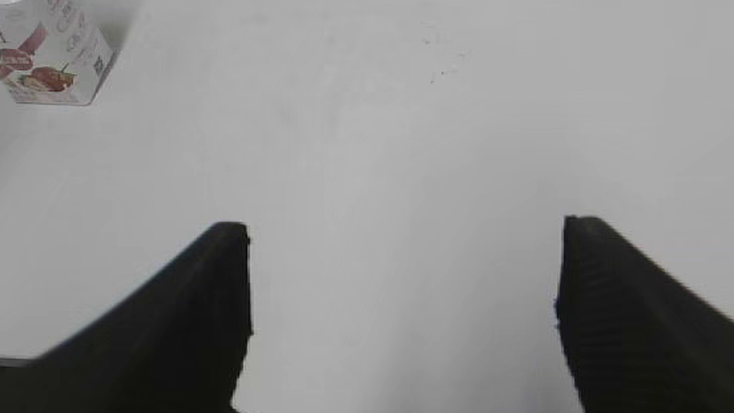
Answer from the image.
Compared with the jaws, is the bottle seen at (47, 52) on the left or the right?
Left
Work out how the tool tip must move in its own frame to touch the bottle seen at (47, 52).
8.5 in left, 2.0 in down, 11.7 in forward
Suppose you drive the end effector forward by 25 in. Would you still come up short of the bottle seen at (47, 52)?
No
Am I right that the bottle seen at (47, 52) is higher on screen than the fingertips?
Yes
